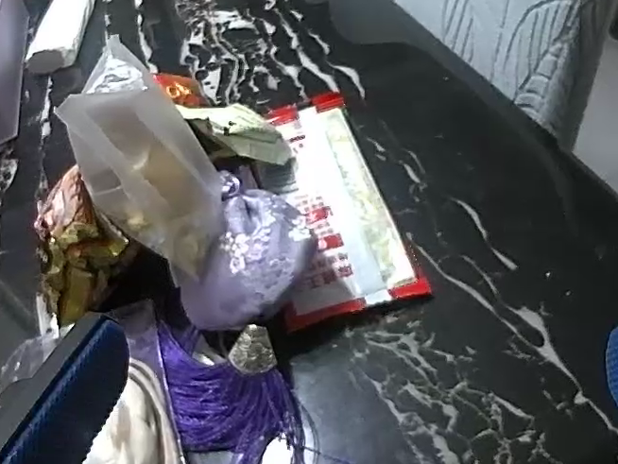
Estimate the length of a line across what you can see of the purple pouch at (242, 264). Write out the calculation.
Actual size ≈ 5.9 cm
Endpoints: (212, 330), (275, 195)
Size in pixels = sqrt((275 - 212)^2 + (330 - 195)^2) = 149 px
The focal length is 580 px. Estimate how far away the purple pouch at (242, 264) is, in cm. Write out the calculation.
Depth = focal length * actual size / size in pixels = 580 * 5.9 / 149 = 23.0 cm
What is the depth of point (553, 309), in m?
0.217
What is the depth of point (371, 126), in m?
0.312
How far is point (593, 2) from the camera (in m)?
0.306
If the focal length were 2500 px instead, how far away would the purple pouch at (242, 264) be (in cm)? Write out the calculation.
Depth = focal length * actual size / size in pixels = 2500 * 5.9 / 149 = 99.0 cm
